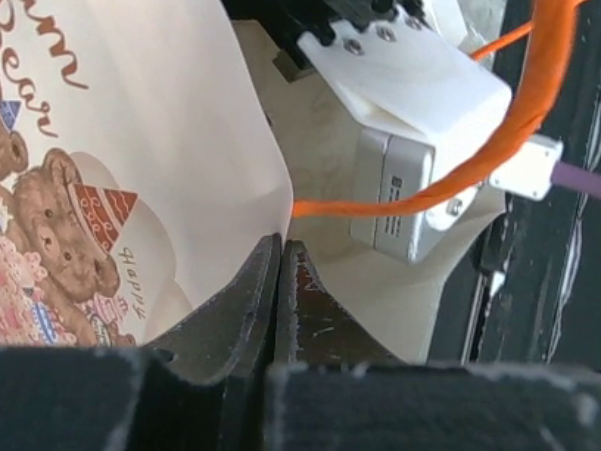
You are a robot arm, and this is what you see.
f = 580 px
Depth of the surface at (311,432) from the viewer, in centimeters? 3.2
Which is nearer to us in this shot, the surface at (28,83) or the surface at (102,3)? surface at (102,3)
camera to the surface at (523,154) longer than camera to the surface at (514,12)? no
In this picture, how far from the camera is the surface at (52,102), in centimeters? 17.5
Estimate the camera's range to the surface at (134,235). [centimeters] 18.3
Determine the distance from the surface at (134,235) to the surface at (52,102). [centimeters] 4.8
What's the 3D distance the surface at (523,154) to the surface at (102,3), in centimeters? 13.4
